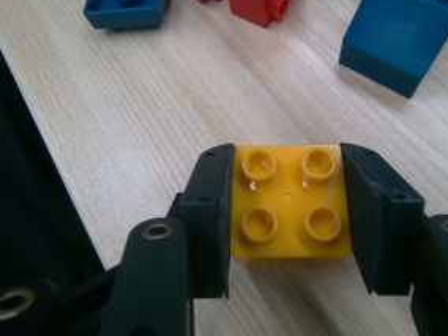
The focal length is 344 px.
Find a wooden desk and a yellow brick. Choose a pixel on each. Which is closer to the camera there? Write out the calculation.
Wooden desk: at (120, 115), depth ≈ 13.7 cm
Yellow brick: at (291, 202), depth ≈ 8.6 cm
Depths: 8.6 < 13.7
Closer: yellow brick
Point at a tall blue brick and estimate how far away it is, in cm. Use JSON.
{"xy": [406, 29], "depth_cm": 11.5}
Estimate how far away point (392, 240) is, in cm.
7.0
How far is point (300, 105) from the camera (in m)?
0.132
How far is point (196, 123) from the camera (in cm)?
13.2
